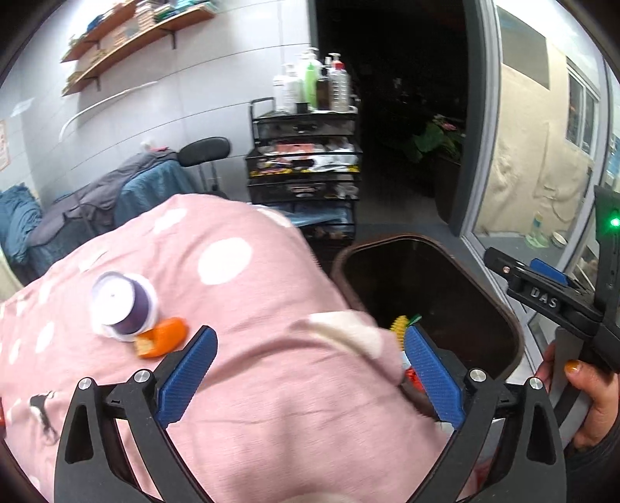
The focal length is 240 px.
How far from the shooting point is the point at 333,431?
0.411 ft

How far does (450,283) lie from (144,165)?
4.049 feet

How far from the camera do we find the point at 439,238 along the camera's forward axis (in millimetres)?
1514

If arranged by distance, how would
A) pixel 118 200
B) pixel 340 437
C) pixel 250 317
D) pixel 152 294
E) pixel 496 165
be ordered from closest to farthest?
1. pixel 340 437
2. pixel 250 317
3. pixel 152 294
4. pixel 118 200
5. pixel 496 165

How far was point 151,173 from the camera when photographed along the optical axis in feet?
2.777

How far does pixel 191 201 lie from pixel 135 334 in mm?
267

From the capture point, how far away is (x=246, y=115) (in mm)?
1059

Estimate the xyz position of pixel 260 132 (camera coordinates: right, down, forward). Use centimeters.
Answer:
(-16.7, -42.4, 69.6)

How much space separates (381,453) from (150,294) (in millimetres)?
308

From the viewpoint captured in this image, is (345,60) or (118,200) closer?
(118,200)

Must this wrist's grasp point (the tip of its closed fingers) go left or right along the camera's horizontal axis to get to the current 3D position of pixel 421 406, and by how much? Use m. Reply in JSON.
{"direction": "right", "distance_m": 0.107}

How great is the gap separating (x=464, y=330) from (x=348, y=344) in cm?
28.4

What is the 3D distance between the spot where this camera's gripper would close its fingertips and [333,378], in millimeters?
62

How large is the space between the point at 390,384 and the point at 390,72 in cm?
363.6

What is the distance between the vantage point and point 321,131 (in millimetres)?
685

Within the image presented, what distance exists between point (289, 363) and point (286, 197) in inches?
22.32

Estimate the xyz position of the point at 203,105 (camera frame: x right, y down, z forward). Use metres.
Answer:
(-0.589, -0.845, 1.001)

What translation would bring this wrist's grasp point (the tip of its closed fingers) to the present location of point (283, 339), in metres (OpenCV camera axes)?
(-0.020, 0.025, 0.042)

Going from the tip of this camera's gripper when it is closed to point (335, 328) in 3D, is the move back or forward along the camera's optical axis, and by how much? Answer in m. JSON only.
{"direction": "forward", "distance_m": 0.058}

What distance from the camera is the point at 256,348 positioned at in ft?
0.556

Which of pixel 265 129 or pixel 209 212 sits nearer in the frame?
pixel 209 212

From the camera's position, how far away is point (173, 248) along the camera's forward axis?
0.297 meters

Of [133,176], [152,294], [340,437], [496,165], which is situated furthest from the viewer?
[496,165]

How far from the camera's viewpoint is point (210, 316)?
0.753 ft

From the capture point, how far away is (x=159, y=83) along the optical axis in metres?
0.871

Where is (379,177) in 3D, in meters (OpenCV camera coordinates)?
(0.784, -0.942, 2.525)

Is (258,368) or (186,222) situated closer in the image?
(258,368)
